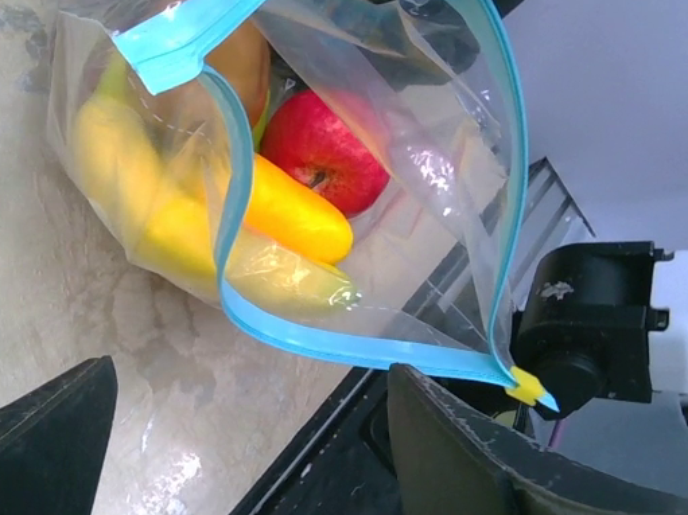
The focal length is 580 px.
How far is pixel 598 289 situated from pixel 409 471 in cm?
24.1

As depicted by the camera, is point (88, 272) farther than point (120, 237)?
Yes

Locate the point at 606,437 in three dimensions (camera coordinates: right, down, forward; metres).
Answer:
(0.230, 0.160, 0.533)

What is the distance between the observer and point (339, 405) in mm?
365

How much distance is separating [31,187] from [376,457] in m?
0.257

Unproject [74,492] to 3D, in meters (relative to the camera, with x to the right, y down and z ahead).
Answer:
(-0.055, 0.048, 0.112)

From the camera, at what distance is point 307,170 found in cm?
32.6

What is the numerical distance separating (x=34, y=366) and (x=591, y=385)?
0.282 meters

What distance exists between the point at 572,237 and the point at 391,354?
0.445 meters

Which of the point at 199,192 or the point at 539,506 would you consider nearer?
the point at 539,506

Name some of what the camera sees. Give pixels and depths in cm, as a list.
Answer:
- red apple (322, 156): 32.2 cm
- yellow banana (144, 188): 23.0 cm

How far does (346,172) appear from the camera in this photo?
1.076 ft

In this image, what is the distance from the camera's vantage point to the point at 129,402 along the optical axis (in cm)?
28.1

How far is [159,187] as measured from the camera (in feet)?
0.761

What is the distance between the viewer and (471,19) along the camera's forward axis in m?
0.166

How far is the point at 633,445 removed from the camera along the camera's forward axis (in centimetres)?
55.7

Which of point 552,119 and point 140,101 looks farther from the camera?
point 552,119

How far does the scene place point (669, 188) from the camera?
596 millimetres
